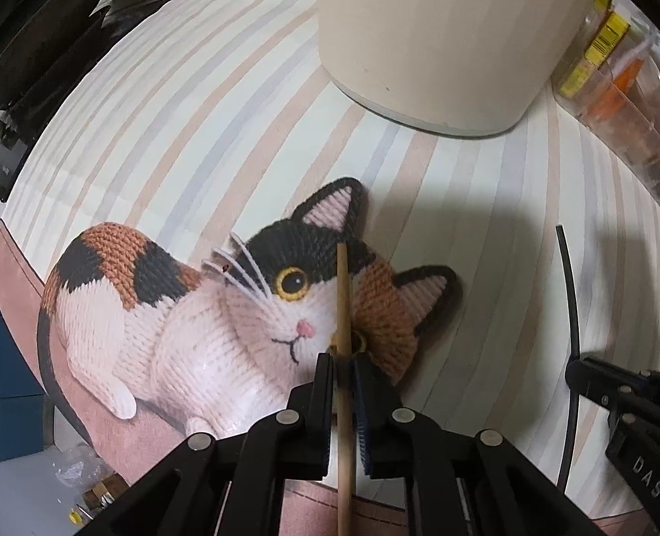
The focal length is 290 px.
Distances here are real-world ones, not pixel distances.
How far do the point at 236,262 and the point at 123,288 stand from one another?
78 mm

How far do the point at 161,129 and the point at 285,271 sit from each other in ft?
0.490

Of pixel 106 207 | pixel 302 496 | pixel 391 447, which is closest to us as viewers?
pixel 391 447

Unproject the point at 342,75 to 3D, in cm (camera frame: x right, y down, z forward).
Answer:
(0.7, -11.7, 14.4)

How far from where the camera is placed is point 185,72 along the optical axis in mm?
181

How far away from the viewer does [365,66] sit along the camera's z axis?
0.126m

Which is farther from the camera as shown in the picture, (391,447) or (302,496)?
(302,496)

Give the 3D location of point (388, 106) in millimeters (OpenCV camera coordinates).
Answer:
(33, -95, 145)

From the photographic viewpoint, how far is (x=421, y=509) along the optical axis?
0.038 metres

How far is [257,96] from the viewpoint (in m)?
0.166

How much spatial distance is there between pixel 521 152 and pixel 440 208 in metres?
0.087

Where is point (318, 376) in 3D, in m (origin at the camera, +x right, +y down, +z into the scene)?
(-0.004, 0.038, 0.094)

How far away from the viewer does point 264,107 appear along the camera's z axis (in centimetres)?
16.3

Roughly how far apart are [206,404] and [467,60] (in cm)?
21.1

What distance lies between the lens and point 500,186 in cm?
14.6

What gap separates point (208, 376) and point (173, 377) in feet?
0.073

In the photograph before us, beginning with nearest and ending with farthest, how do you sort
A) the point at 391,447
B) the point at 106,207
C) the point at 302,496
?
1. the point at 391,447
2. the point at 302,496
3. the point at 106,207

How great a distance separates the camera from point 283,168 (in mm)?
151

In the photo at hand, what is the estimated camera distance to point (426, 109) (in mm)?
135

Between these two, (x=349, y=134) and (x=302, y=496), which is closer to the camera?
(x=302, y=496)

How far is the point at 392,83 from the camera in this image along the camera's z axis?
12.7 cm

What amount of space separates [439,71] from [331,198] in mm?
88

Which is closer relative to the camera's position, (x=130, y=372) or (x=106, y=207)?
(x=130, y=372)
